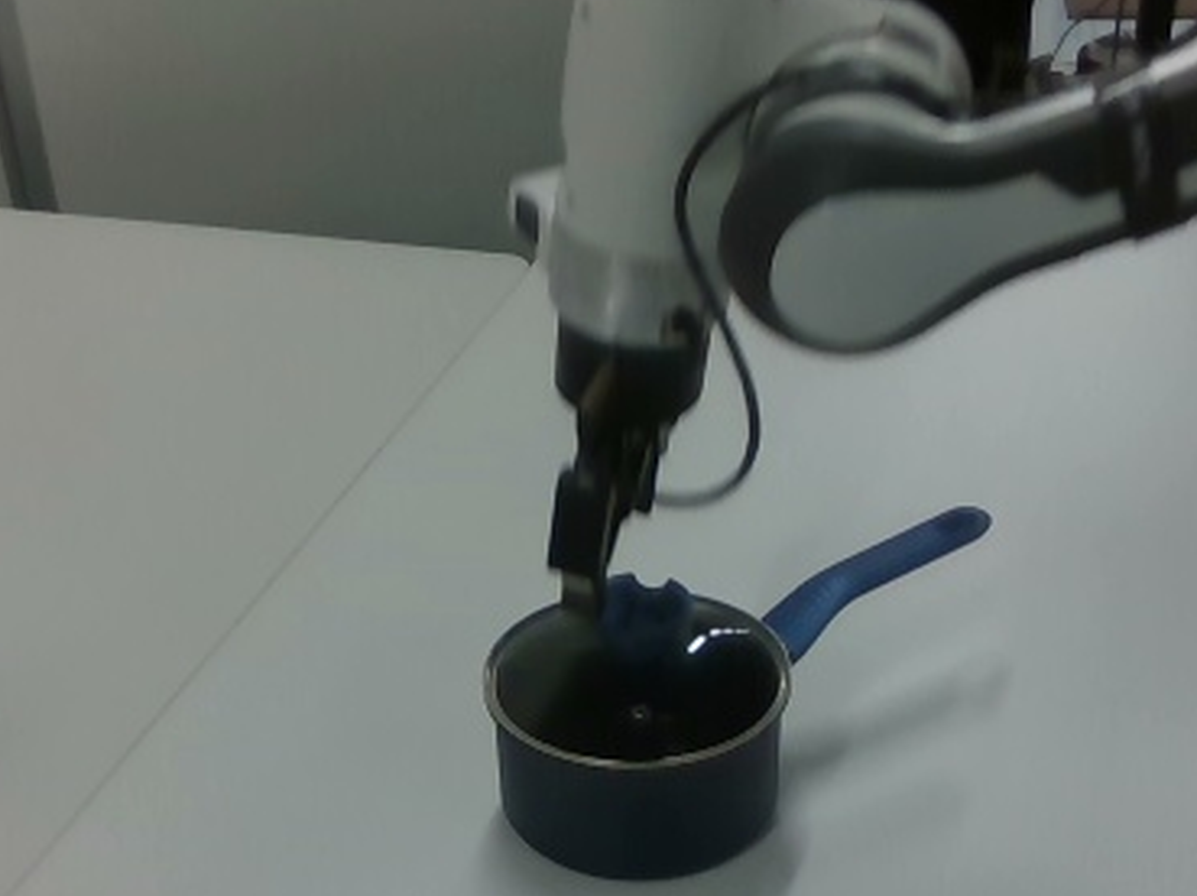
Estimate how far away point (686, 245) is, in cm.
87.6
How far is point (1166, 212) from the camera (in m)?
0.757
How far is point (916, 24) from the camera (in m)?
0.829
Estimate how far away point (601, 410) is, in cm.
94.9
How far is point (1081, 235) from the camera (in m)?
0.764
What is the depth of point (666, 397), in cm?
94.4
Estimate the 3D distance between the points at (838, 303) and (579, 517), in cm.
21.6
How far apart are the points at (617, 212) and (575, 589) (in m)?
0.210
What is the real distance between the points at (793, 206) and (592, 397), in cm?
20.1
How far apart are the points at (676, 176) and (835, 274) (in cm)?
11.5
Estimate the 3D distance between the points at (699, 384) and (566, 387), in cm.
6.5
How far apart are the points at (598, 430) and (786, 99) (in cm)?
20.2
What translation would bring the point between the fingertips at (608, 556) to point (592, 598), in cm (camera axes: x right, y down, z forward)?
-1.1, 2.5, -4.5
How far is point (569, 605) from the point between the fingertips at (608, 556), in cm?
5.8
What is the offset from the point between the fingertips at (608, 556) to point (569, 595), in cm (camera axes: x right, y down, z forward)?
-2.3, 2.4, -5.0
